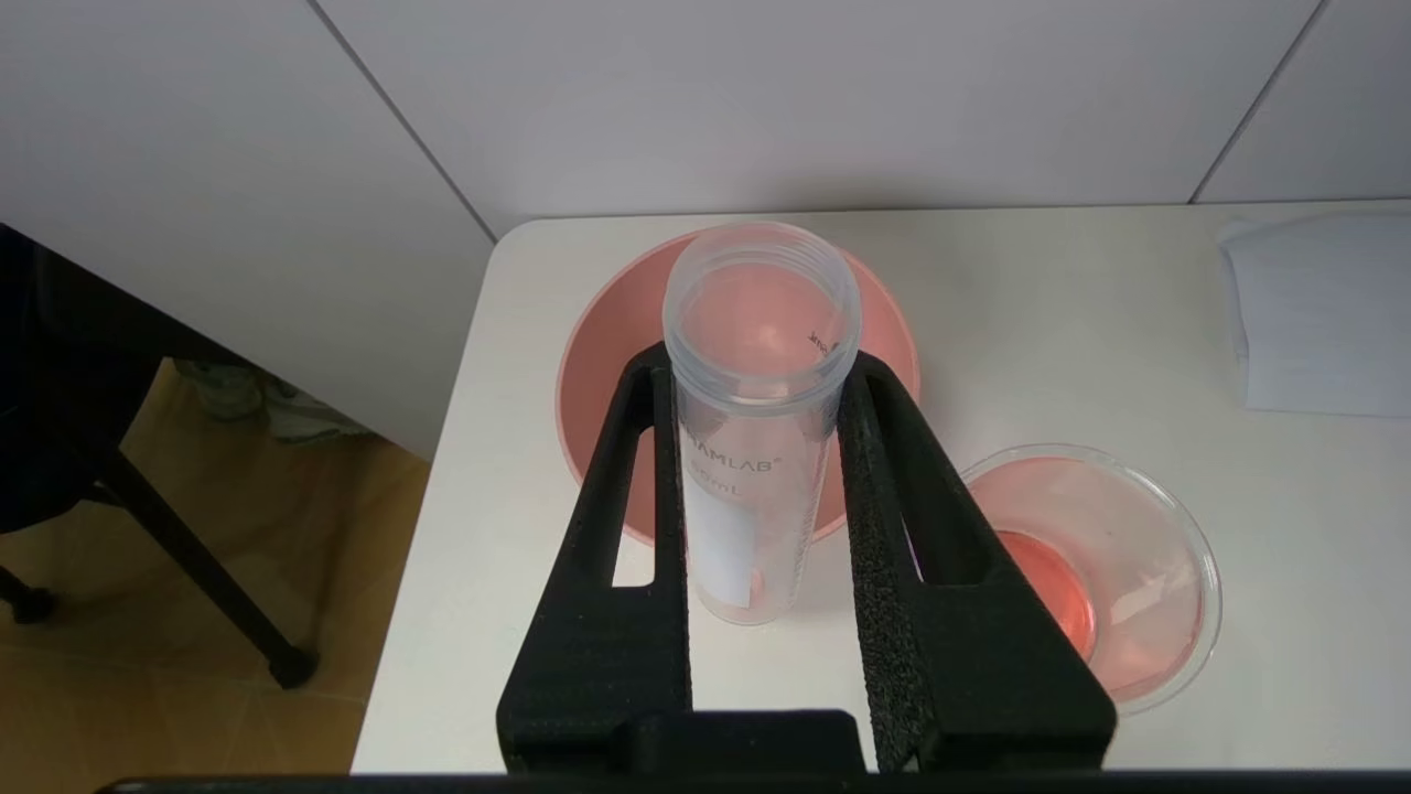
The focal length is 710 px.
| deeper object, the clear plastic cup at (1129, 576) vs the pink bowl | pink bowl |
